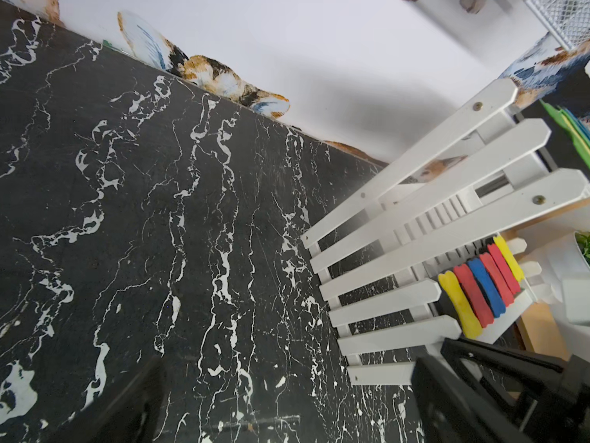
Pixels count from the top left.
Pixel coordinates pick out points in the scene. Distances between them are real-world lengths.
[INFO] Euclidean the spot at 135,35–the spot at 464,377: 592 millimetres
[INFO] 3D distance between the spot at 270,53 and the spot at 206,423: 480 millimetres
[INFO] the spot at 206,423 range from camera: 262 millimetres
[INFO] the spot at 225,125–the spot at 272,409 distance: 385 millimetres
